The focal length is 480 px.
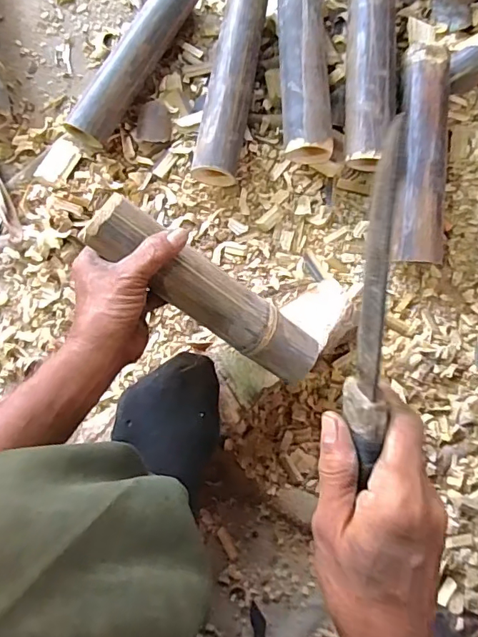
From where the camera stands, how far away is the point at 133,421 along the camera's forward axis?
0.51 metres

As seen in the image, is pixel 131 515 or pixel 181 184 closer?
pixel 131 515

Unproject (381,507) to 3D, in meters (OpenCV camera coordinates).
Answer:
(0.081, 0.103, 0.307)

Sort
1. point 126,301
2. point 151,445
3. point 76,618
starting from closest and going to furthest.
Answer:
point 76,618 → point 126,301 → point 151,445

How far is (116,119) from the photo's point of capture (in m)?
0.56

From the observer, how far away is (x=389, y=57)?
0.53m

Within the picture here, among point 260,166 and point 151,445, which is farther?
point 260,166

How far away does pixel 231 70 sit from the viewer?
0.54 meters

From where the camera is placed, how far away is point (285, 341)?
47.8cm

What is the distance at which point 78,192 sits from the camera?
0.57m

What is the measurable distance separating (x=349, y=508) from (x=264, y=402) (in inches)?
10.46

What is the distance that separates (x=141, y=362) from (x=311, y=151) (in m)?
0.34

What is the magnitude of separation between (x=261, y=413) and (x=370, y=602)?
28.5 cm

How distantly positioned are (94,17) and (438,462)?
2.358ft

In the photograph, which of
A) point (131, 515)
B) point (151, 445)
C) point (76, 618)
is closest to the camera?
point (76, 618)

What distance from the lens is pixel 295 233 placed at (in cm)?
59.5

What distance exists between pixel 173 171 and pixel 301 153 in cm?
16.5

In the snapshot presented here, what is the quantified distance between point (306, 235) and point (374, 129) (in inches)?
5.90

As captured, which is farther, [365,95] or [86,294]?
[365,95]

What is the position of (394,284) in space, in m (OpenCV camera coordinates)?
(0.188, -0.050, 0.599)

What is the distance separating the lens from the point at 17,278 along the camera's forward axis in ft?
1.89

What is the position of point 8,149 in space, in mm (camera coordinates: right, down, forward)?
(-308, -227, 581)

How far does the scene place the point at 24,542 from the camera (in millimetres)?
190
